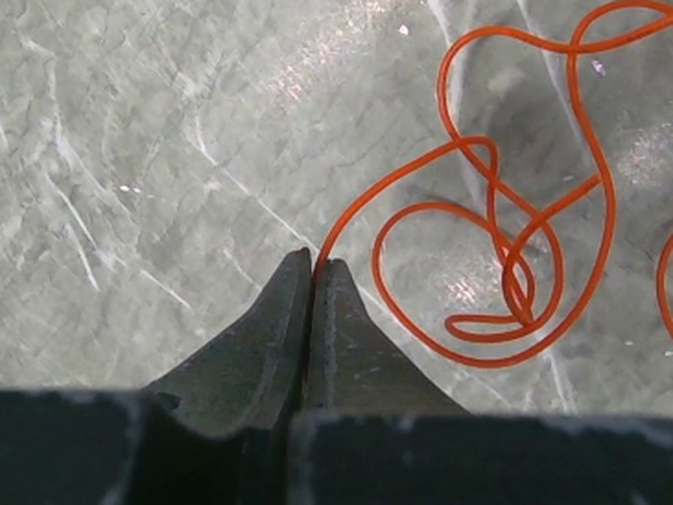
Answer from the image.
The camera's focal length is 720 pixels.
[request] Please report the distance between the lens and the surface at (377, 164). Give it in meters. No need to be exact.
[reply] 0.20 meters
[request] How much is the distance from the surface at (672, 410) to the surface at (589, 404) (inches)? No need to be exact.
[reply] 1 inch
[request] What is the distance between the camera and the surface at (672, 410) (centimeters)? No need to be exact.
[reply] 20 centimeters
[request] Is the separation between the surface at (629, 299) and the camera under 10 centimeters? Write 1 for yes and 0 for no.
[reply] 0
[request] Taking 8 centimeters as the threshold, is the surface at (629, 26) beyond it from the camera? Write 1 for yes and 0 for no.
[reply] 1
